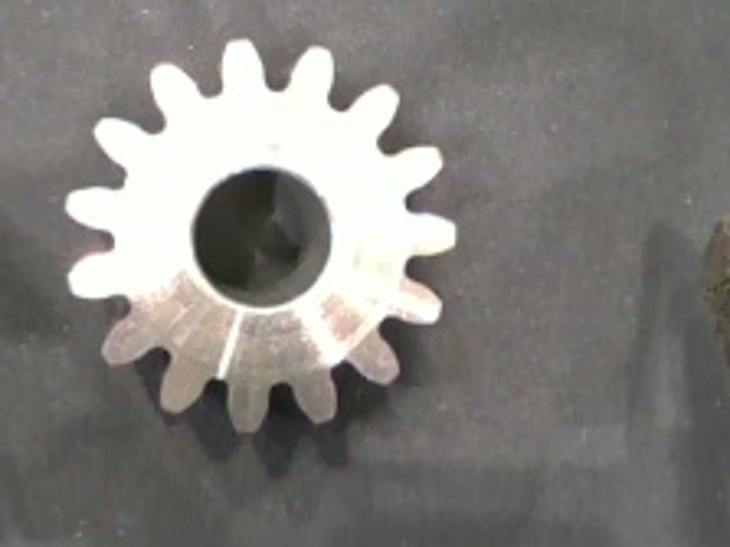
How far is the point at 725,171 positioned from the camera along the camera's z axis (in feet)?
0.478

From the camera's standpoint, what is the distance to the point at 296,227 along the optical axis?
5.30 inches

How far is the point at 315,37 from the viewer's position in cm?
13.2

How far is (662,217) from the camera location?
0.144 m

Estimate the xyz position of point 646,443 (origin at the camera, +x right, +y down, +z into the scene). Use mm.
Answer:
(36, 23, 147)

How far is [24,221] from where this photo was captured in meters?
0.127

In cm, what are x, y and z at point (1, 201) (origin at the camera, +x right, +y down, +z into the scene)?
(-4.5, -0.9, 12.6)

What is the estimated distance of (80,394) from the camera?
0.427 ft

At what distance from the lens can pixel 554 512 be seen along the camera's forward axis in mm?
145

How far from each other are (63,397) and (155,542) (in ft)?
0.073

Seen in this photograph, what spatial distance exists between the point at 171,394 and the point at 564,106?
0.062 metres

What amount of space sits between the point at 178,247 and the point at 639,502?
2.79 inches

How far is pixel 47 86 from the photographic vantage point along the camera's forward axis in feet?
0.413

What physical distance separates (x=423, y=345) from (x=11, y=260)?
53 millimetres

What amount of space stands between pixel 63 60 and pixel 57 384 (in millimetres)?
40

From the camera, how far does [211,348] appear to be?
0.411ft

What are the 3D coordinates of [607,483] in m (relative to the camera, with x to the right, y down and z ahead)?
(0.031, 0.028, 0.146)

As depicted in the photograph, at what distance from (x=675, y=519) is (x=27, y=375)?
8.8 cm
